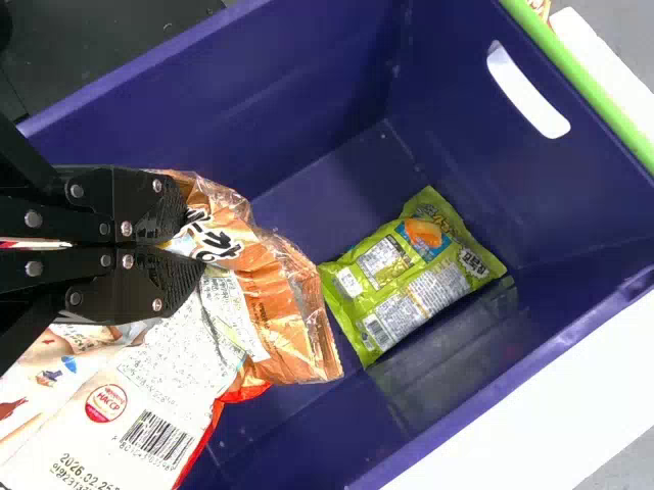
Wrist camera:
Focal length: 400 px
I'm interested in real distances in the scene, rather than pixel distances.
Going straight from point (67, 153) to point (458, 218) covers 28.4 centimetres.
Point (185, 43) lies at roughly 20.2 centimetres from the camera.
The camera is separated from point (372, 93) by 33.5 centimetres.
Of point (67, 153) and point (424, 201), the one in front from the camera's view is point (67, 153).
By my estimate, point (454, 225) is 34.4 centimetres from the camera.
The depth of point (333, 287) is 32.6 centimetres.
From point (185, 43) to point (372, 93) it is 17.3 centimetres.
